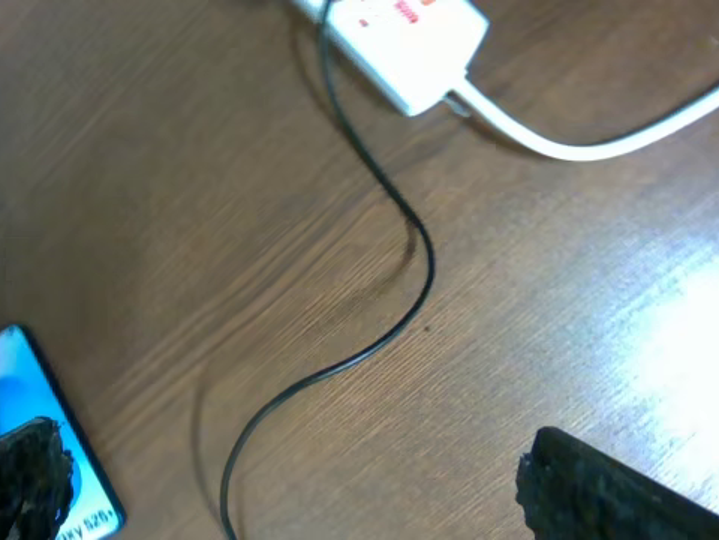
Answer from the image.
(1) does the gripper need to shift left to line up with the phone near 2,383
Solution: Yes
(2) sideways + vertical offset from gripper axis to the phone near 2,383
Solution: 21.0 cm to the left and 14.2 cm down
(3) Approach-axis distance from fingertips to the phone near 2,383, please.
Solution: Approximately 20.1 cm
